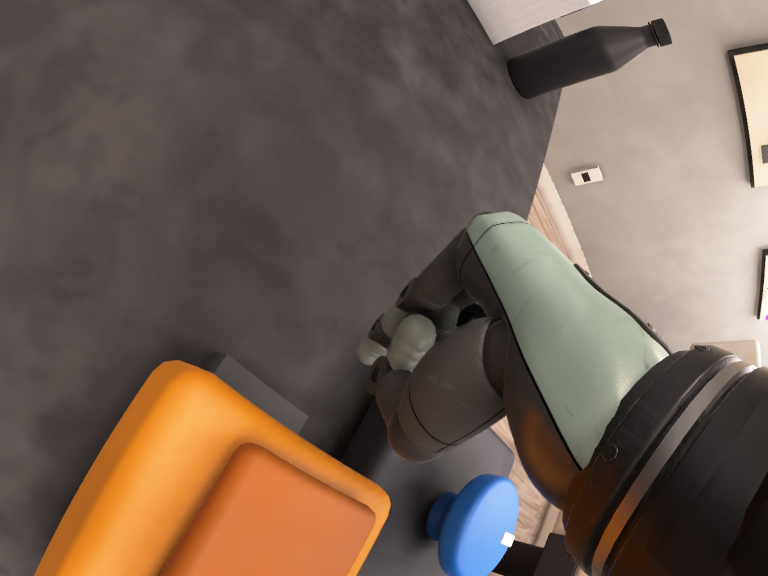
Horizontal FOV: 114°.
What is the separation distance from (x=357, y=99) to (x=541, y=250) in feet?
0.591

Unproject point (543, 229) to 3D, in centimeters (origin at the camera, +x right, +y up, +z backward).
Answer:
(110.9, 40.7, -251.3)

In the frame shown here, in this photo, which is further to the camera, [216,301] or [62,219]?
[216,301]

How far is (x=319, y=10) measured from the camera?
0.215 m

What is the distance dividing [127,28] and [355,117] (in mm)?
148

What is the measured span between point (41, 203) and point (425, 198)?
234 mm

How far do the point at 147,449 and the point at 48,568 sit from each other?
0.060 metres

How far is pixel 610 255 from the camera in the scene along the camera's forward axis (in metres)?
2.648

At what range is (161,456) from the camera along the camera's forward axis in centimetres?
8.0

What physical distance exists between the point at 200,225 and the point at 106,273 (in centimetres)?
4.8

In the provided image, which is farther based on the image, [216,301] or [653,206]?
[653,206]

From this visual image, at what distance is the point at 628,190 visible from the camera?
7.126ft

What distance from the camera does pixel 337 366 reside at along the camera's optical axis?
206mm

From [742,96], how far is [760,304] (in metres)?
1.770

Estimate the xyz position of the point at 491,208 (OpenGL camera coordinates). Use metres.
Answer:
(0.098, 0.072, -0.337)

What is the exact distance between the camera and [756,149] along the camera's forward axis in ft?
4.526

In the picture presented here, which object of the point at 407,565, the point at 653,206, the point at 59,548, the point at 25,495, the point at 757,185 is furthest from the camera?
the point at 653,206

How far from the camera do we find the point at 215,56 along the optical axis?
0.540 ft

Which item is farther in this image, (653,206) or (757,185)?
(653,206)

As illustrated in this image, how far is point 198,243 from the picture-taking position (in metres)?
0.158

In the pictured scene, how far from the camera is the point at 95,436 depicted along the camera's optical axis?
0.384ft

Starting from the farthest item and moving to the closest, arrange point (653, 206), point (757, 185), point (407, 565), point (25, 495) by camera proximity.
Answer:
point (653, 206) → point (757, 185) → point (407, 565) → point (25, 495)

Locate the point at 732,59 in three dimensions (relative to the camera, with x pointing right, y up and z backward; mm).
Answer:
(1801, 1181, -1158)
